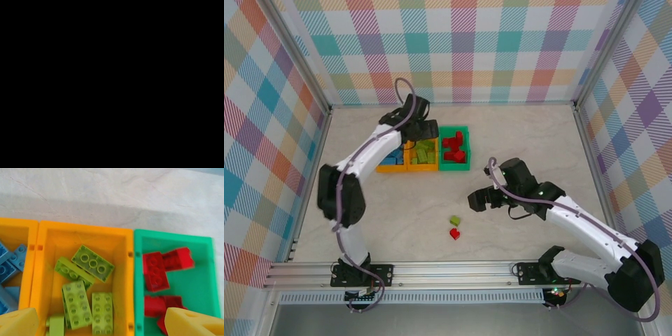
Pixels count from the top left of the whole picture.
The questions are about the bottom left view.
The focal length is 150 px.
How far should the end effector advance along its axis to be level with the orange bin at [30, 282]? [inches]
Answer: The approach-axis offset between the TCP and the orange bin at [30, 282] is 2.8 inches.
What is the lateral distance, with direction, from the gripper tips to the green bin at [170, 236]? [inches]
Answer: Lining my fingers up with the green bin at [170, 236] takes a sideways move of 3.8 inches right.
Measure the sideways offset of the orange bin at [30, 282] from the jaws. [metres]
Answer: The horizontal offset in the image from the tool tip to the orange bin at [30, 282] is 0.079 metres left.
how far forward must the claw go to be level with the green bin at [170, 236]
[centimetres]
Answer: Depth-wise, along the approach, the green bin at [170, 236] lies in front of the fingers by 13.1 centimetres.
